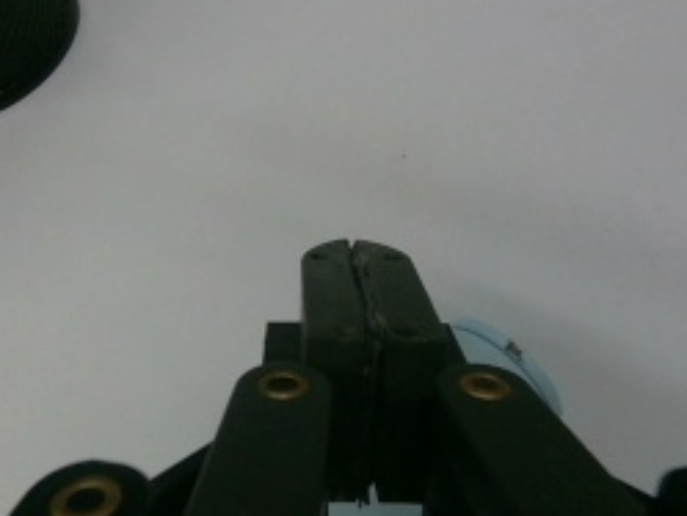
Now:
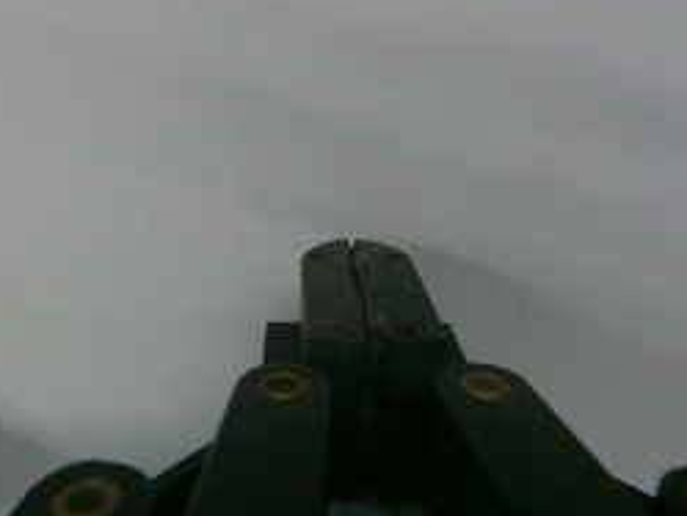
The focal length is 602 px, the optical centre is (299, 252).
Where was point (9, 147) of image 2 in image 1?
hidden
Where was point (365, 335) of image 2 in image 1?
on the gripper
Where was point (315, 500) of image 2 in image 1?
on the gripper
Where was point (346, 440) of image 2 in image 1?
on the gripper
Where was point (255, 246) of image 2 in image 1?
out of view
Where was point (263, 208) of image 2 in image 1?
hidden
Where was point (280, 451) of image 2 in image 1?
on the gripper
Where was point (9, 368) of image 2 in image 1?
out of view
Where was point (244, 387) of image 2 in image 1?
on the gripper
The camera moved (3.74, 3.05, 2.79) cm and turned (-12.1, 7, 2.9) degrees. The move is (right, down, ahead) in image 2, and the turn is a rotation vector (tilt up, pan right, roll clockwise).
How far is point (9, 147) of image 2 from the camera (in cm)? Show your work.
Same point in image 1: hidden, so can't triangulate
Estimated depth ≈ 13.1 cm
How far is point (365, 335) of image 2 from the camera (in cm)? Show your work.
Same point in image 1: it moves with the camera, so can't triangulate
Estimated depth ≈ 7.7 cm
